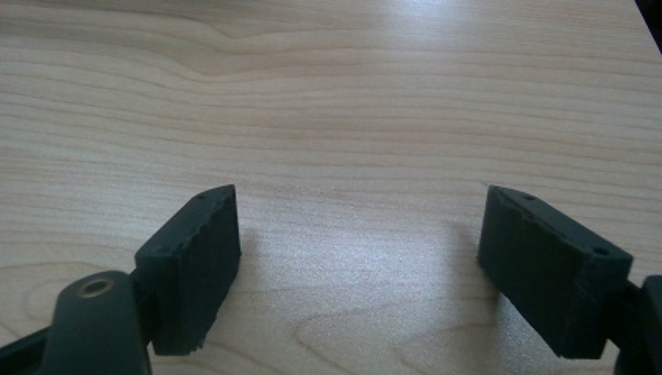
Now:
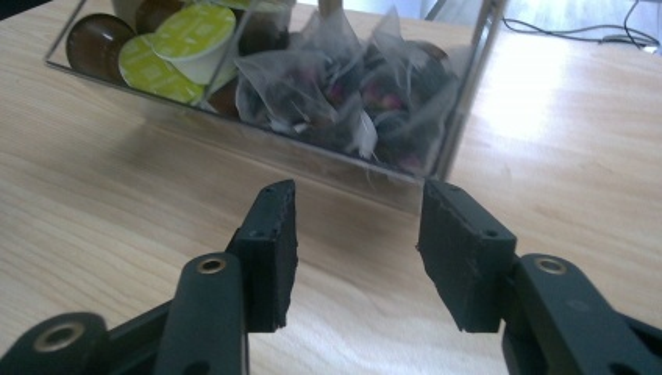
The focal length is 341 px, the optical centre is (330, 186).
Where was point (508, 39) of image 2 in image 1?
out of view
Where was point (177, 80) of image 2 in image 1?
out of view
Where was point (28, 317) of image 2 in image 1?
out of view
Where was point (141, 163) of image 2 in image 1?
out of view
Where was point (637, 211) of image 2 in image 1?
out of view
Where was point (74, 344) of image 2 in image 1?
on the gripper
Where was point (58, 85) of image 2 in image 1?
out of view
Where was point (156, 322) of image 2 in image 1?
on the gripper
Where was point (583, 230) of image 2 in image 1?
out of view
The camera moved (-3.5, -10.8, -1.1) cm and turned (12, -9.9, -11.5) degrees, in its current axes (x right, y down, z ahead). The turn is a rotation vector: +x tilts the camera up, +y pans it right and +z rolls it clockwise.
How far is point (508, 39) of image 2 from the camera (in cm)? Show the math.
In image 1: out of view, so can't triangulate
Estimated depth ≈ 37.1 cm
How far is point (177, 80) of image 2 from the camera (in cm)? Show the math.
In image 1: out of view, so can't triangulate
Estimated depth ≈ 22.5 cm
